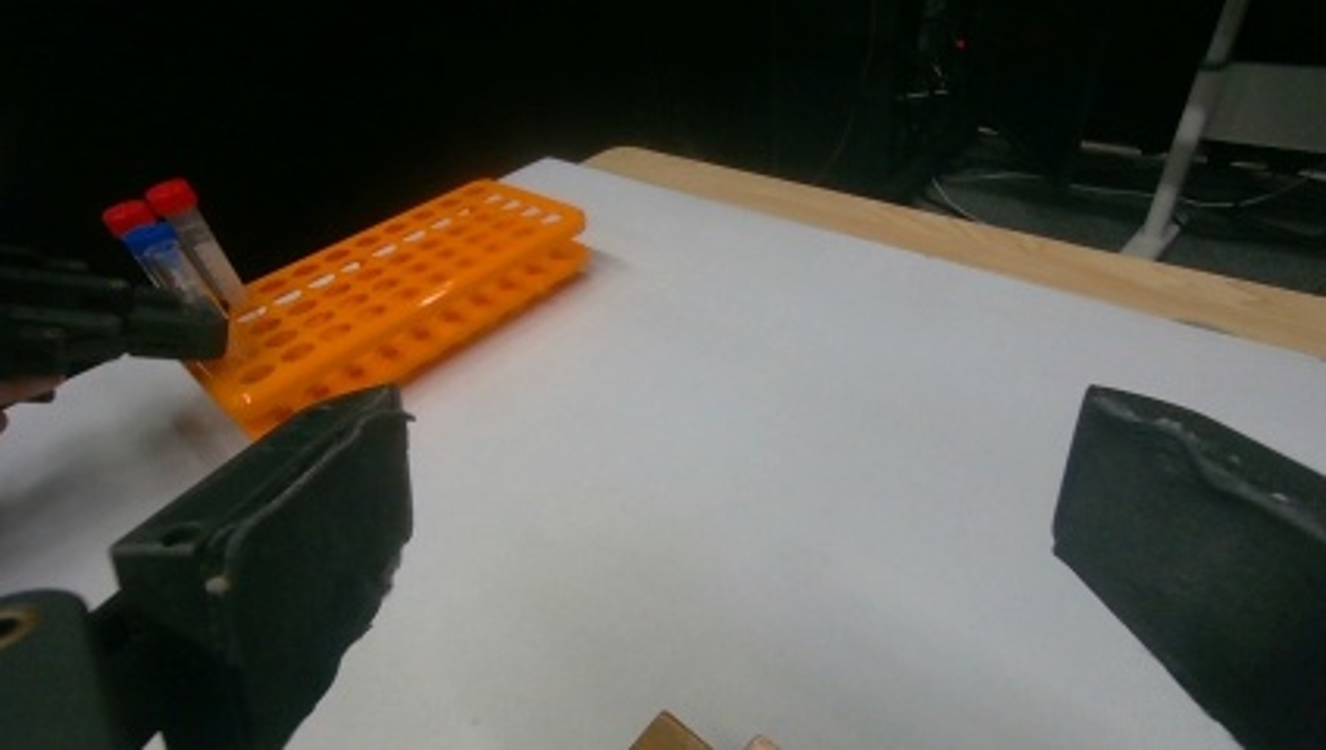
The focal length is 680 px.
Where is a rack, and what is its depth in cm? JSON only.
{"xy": [395, 289], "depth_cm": 40.0}
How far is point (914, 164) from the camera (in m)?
1.805
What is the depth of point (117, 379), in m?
0.451
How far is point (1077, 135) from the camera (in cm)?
148.2
